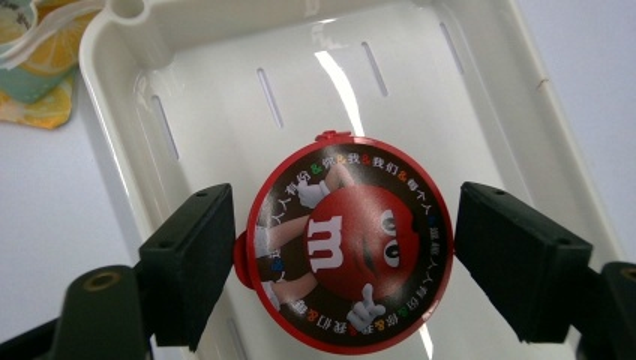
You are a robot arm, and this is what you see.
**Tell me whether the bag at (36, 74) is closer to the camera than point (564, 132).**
Yes.

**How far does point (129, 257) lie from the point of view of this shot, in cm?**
I'd say 15.4 cm.

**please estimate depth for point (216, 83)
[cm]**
Its depth is about 17.2 cm.

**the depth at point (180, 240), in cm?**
Somewhere near 6.5 cm.

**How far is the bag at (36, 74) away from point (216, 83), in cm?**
Somewhere around 7.4 cm.

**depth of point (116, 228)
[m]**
I'd estimate 0.154 m.

